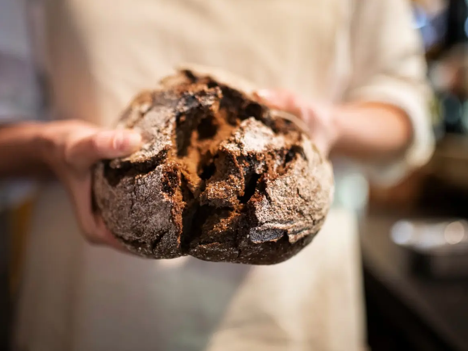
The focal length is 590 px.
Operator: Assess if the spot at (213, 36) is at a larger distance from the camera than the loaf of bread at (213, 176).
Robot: yes
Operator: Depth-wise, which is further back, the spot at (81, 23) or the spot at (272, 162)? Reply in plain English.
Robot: The spot at (81, 23) is the farther one.
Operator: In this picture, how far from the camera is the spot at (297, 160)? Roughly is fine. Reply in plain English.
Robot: About 19 inches.
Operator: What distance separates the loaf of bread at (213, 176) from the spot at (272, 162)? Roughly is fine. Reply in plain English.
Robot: About 2 inches.
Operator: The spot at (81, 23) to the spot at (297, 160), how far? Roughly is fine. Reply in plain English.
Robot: My estimate is 12 inches.
